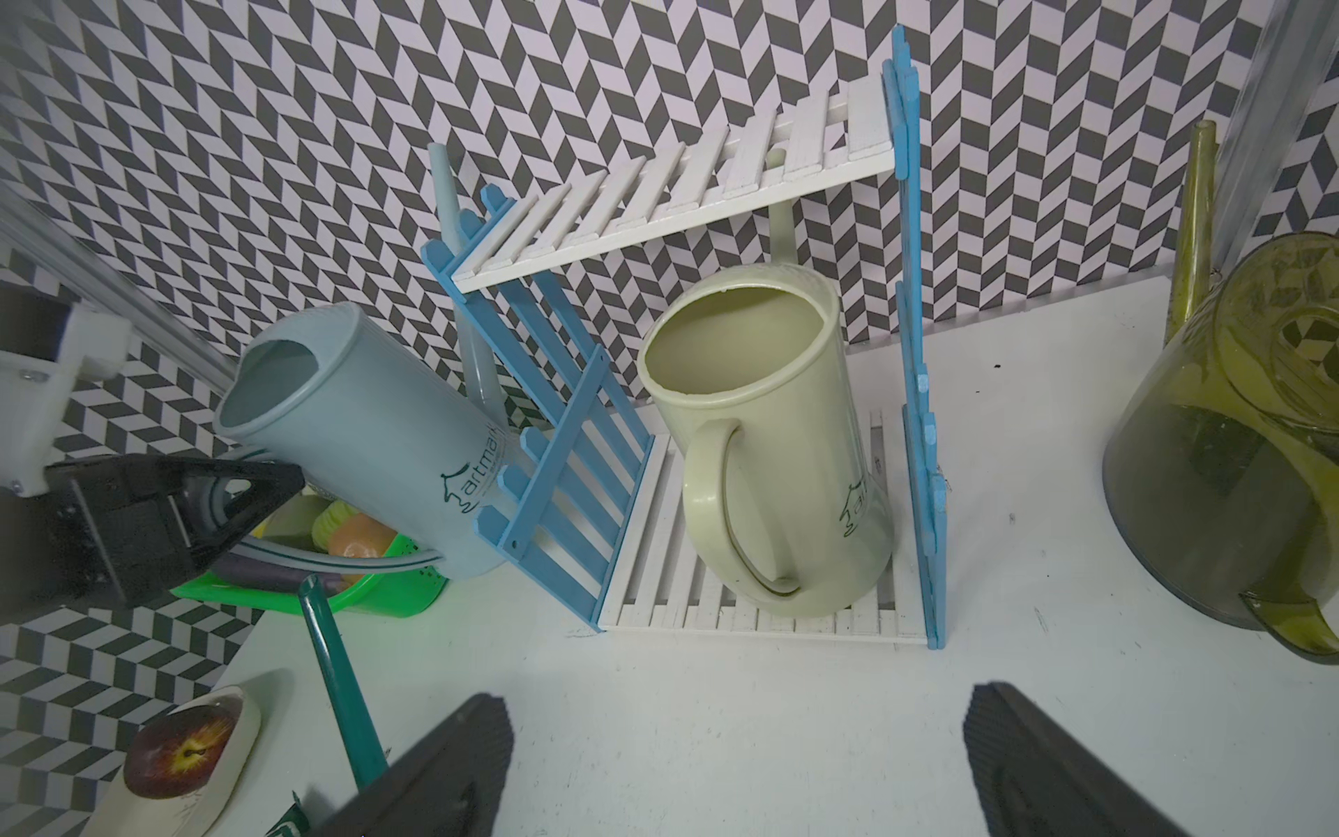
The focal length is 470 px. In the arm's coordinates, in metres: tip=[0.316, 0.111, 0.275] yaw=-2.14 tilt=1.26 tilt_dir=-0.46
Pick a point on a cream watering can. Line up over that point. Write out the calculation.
Cream watering can: at (769, 448)
Where the gripper would land: below the picture
Offset right in the picture ≈ 0.010 m
Offset up in the picture ≈ 0.130 m
Picture right, in the arm's axes = (cos(yaw), sin(yaw)) = (cos(-2.14), sin(-2.14)) = (-0.539, -0.842)
Picture up, in the arm's axes = (-sin(yaw), cos(yaw)) = (0.842, -0.539)
Move = offset right × picture right + offset up × picture up = 0.010 × (-0.539, -0.842) + 0.130 × (0.842, -0.539) = (0.104, -0.078) m
New position = tip + move = (0.316, 0.111) + (0.104, -0.078) = (0.420, 0.033) m
Length of the move = √(0.104² + (-0.078)²) = 0.130 m
Lined up before the move (within 0.02 m)? 0.130 ≥ 0.02, so no
